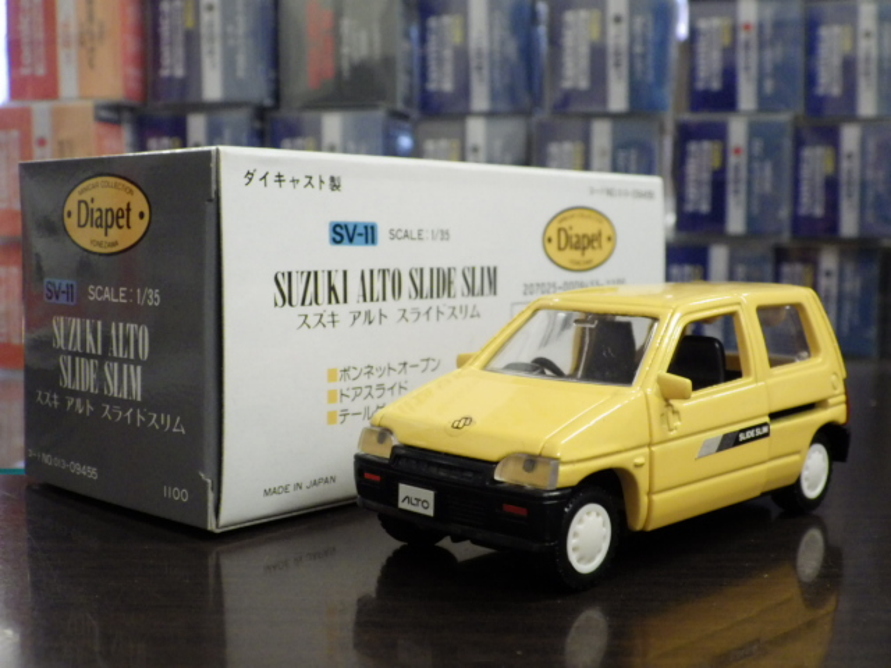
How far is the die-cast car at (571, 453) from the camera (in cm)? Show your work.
Endpoints: (359, 503), (839, 344)
Real size ≈ 8.6 cm
Size in pixels = sqrt((839 - 359)^2 + (503 - 344)^2) = 506 px
Focal length ≈ 1290 px
Distance from the camera = focal length * real size / size in pixels = 1290 * 8.6 / 506 = 21.9 cm
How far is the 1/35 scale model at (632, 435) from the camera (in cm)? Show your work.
Endpoints: (358, 503), (838, 343)
Real size ≈ 8.6 cm
Size in pixels = sqrt((838 - 358)^2 + (503 - 343)^2) = 506 px
Distance from the camera = focal length * real size / size in pixels = 1290 * 8.6 / 506 = 21.9 cm
